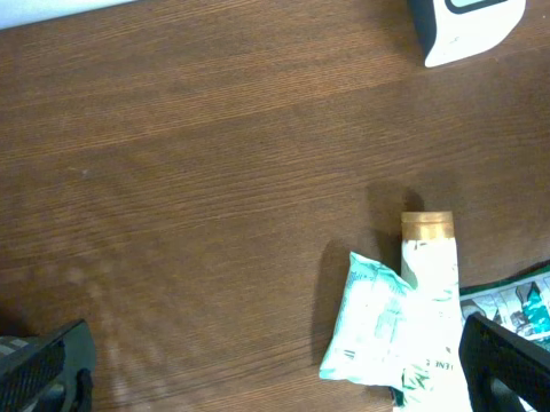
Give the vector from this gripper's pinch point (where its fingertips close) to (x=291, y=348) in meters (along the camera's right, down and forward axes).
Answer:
(0.017, 0.115, 0.291)

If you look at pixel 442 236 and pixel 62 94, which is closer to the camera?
pixel 442 236

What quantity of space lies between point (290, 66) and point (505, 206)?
0.279 metres

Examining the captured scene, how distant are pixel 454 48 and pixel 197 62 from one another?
0.882 ft

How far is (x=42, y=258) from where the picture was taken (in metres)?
0.390

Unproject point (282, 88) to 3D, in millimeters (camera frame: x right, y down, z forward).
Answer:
(8, -127, 403)

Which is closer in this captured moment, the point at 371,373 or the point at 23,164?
the point at 371,373

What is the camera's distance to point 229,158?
39.8cm

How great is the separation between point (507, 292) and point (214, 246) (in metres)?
0.309

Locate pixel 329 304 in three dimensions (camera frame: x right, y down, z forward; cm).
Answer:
(5.7, 10.4, 38.9)

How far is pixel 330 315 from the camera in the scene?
15.31 inches

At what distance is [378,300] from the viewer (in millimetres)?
357

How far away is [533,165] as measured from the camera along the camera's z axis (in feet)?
1.313

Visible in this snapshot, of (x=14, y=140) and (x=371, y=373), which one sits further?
(x=14, y=140)

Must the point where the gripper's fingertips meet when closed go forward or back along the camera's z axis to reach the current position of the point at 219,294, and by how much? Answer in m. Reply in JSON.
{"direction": "forward", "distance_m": 0.294}

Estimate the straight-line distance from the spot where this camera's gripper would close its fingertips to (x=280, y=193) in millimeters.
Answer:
305

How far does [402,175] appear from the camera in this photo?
39.8 cm

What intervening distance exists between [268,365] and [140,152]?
0.858 ft

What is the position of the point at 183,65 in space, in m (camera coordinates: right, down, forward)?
(-0.099, -0.152, 0.403)

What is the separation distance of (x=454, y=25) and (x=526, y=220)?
219mm

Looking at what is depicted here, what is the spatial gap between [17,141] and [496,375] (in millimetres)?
465

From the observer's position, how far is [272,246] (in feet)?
1.288

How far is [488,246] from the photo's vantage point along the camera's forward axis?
39.4 centimetres

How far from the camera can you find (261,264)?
0.391 metres

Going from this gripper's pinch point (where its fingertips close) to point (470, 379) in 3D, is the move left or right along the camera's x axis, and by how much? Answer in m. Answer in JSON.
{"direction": "right", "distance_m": 0.048}
